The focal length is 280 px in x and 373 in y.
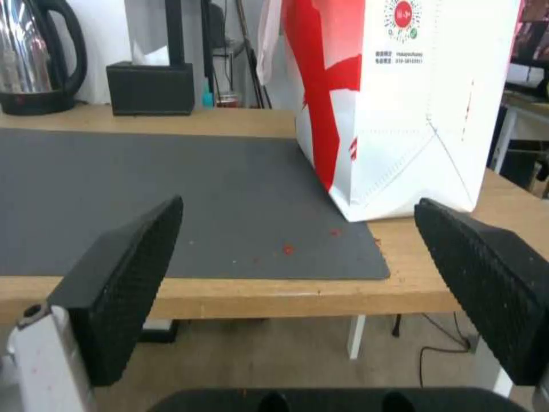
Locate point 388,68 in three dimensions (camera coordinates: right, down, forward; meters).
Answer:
(0.124, -0.114, 0.300)

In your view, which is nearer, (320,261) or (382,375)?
(320,261)

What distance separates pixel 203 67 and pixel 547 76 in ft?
5.33

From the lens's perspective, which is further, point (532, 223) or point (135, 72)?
point (135, 72)

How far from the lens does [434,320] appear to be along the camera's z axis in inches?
56.06

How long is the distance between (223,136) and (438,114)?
0.40 meters

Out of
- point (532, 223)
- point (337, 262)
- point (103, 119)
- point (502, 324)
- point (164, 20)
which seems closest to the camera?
point (502, 324)

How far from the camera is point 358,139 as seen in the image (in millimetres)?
315

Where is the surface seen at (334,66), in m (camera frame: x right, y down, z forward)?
(0.069, -0.121, 0.315)

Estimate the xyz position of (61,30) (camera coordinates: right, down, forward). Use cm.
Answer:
(-58.8, -36.8, 76.0)

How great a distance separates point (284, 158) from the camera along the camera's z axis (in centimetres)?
49.9

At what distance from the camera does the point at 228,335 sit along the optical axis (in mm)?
1285

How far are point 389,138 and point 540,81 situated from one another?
159.2 cm

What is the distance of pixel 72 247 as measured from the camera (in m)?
0.28

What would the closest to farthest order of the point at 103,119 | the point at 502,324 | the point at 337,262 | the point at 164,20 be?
1. the point at 502,324
2. the point at 337,262
3. the point at 103,119
4. the point at 164,20

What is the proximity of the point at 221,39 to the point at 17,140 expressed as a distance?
142.1cm

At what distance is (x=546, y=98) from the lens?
4.116ft

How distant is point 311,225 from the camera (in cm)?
32.3

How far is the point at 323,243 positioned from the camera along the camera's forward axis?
0.29 metres

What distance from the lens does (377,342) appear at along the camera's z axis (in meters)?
1.30

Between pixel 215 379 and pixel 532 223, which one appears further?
pixel 215 379

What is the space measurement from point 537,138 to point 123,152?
1.74 m

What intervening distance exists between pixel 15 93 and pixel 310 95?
756 millimetres
